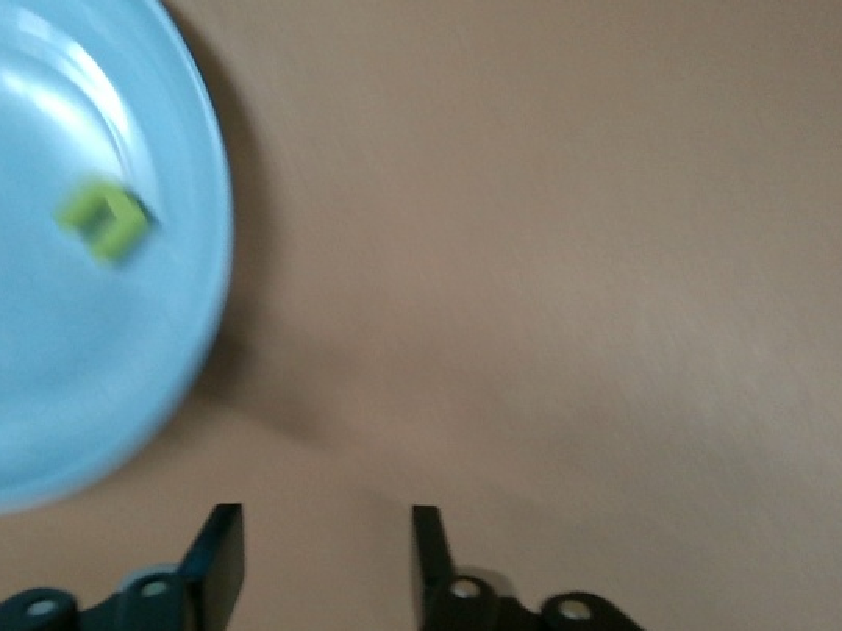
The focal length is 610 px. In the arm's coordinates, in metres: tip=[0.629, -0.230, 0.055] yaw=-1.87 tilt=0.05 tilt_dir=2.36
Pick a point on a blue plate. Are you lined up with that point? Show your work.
Blue plate: pixel (192, 185)
Where the gripper would land: (338, 481)
Offset right in the image ≈ -0.043 m
Offset up in the image ≈ 0.105 m
Image right, in the arm's axes = (cos(yaw), sin(yaw)) = (cos(-1.87), sin(-1.87)) = (-0.295, -0.956)
Image up, in the arm's axes = (-sin(yaw), cos(yaw)) = (0.956, -0.295)
Move = offset right × image right + offset up × image up = -0.043 × (-0.295, -0.956) + 0.105 × (0.956, -0.295) = (0.113, 0.010) m
New position = tip + move = (0.629, -0.230) + (0.113, 0.010) = (0.742, -0.220) m
Length of the move = √(0.113² + 0.010²) = 0.113 m
Lined up (within 0.02 m)? 0.113 ≥ 0.02, so no
